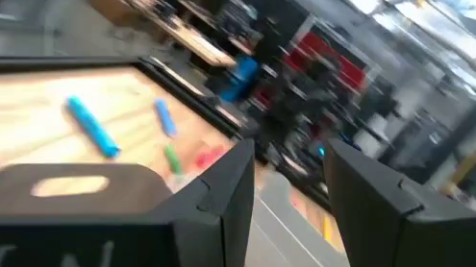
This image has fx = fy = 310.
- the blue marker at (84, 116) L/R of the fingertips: left
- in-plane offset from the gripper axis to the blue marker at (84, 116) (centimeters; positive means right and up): [-26.1, -11.2]
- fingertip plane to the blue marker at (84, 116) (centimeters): 30.1
